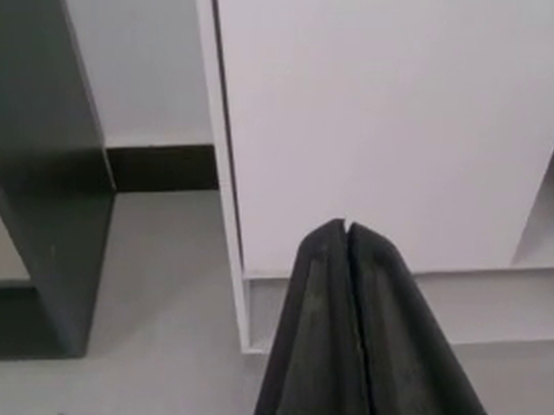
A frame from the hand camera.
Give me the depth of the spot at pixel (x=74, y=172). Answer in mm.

The camera is 618 mm from the spot at pixel (x=74, y=172).

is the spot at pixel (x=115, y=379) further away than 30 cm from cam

yes

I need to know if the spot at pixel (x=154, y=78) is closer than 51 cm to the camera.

no

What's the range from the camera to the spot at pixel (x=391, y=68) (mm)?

I'd estimate 394 mm.

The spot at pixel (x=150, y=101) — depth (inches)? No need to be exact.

Looks like 27 in.

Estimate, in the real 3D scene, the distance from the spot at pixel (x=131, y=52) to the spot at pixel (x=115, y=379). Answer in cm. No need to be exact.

Roughly 31 cm.

